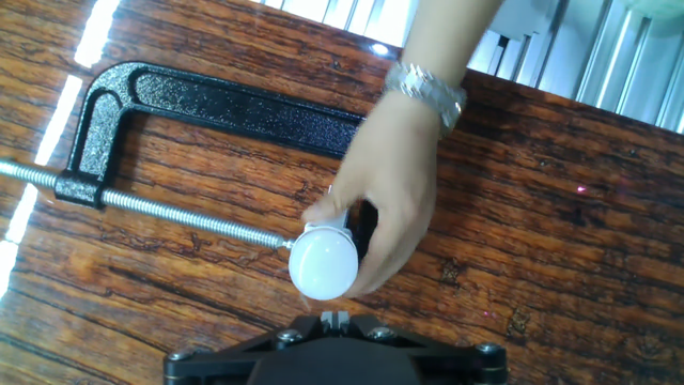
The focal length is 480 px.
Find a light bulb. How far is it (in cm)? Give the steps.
Position in the image: (324, 262)
Opposite edges: (312, 227), (334, 298)
Size in the image = sqrt((334 - 312)^2 + (298 - 227)^2) = 74 px
Real size ≈ 5.1 cm
Depth = focal length * real size / size in the image = 480 * 5.1 / 74 = 33.1 cm
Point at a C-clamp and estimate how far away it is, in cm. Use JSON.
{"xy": [214, 102], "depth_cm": 42.6}
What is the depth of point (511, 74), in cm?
44.8
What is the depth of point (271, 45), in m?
0.440
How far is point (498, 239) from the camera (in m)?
0.445
